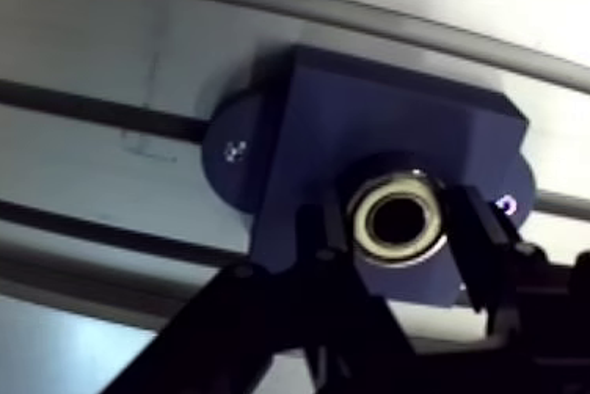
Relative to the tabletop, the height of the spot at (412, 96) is 2 cm.
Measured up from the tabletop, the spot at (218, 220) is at 0 cm.
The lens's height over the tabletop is 19 cm.
